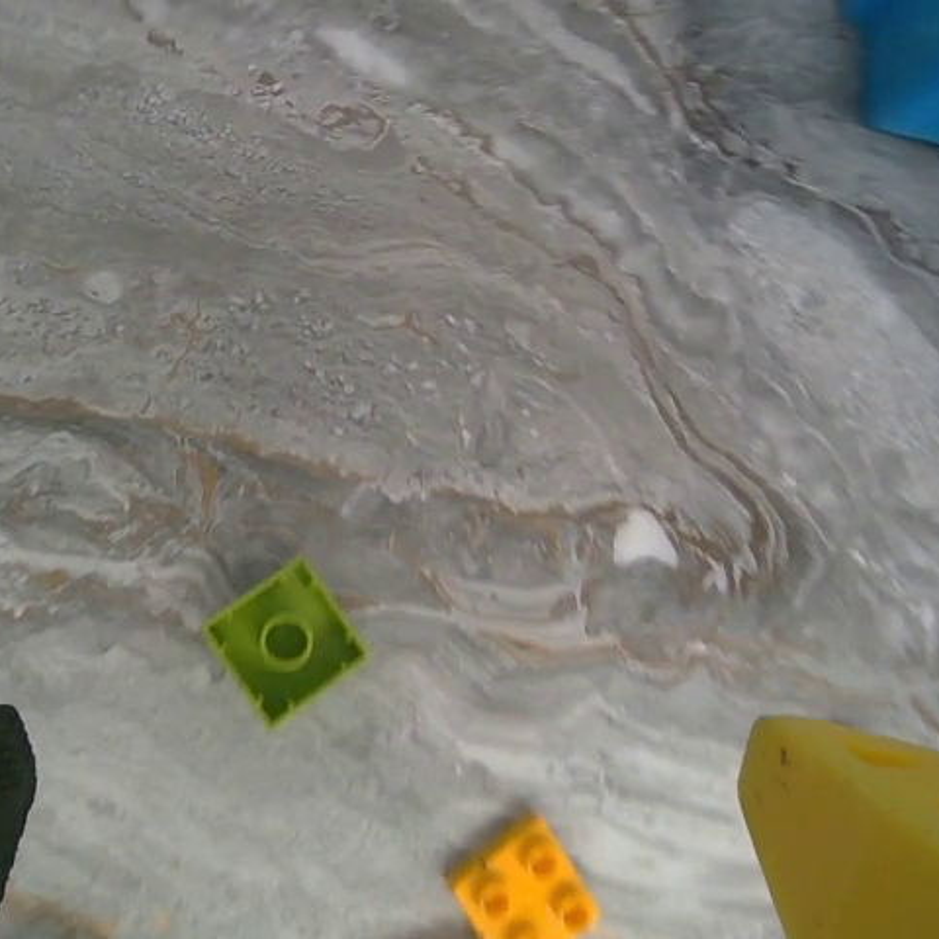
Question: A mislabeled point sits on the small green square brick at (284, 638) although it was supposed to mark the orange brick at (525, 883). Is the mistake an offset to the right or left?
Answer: Left.

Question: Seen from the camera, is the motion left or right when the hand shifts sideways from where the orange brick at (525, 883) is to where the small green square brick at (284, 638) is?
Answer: Left.

